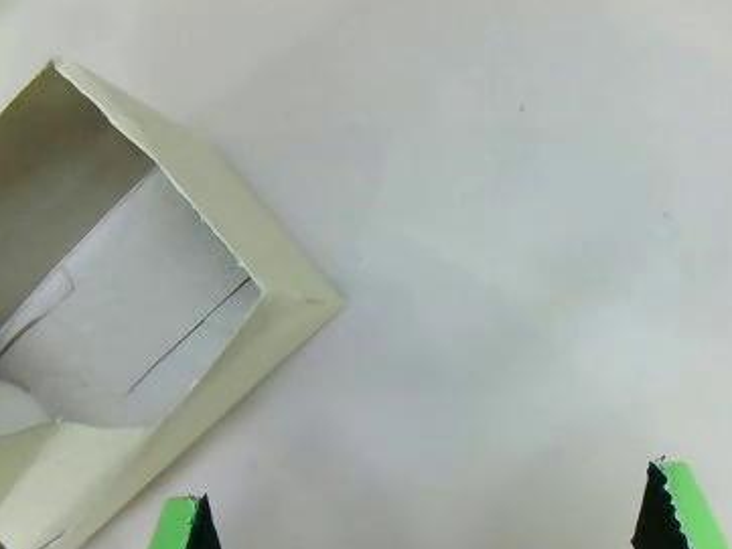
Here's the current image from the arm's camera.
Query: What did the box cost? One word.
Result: Unknown
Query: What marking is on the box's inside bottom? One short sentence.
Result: It has a thin, dark line like a slit or seam.
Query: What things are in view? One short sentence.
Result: An open box on a pale surface, and two green and black gripper fingertips.
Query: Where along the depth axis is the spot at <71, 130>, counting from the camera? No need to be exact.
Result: 20 cm
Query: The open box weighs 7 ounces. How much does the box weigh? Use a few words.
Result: 7 ounces
